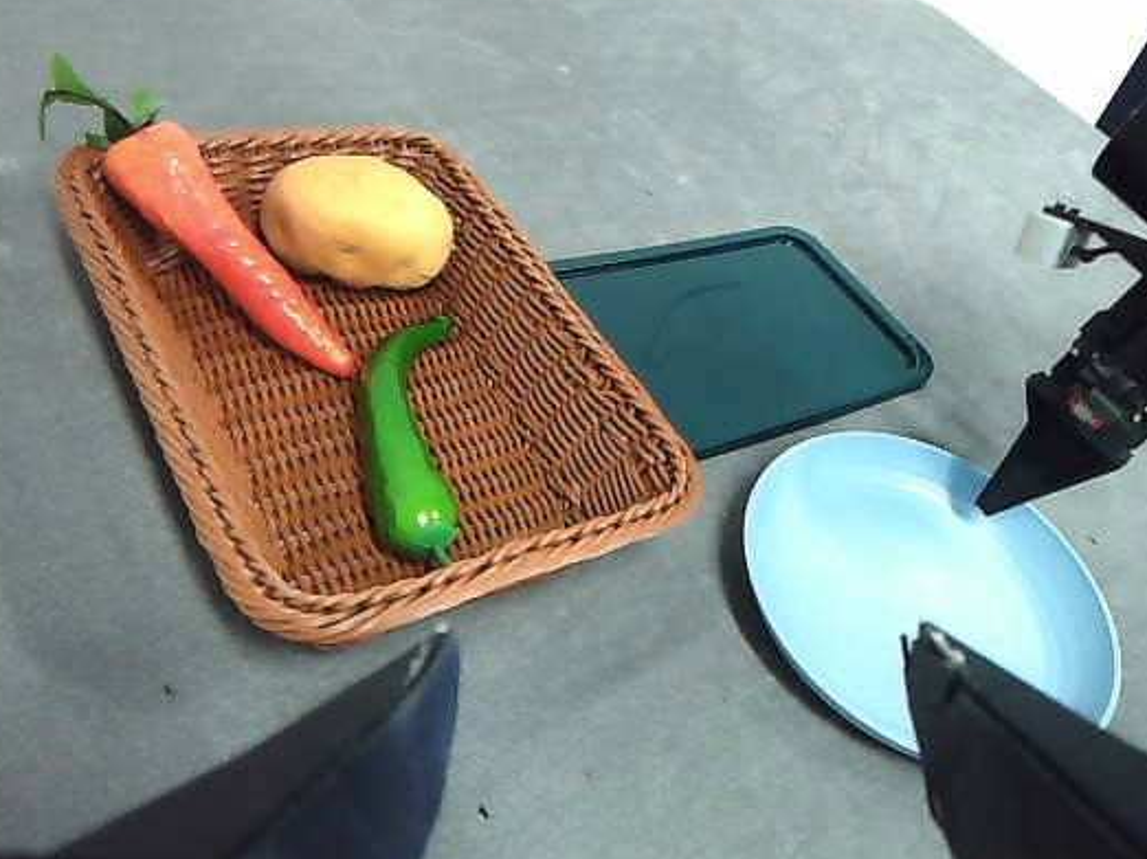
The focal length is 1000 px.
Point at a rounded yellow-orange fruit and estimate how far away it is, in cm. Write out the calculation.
Position in the image: (359, 218)
Endpoints: (260, 221), (453, 221)
Span in the image = 453 - 260 = 193 px
True span ≈ 9.1 cm
Depth = focal length * true span / span in the image = 1000 * 9.1 / 193 = 47.2 cm
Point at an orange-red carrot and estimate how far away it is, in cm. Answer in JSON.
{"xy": [220, 244], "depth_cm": 45.2}
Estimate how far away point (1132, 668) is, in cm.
53.1
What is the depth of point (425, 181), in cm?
54.4
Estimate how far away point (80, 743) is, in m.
0.347
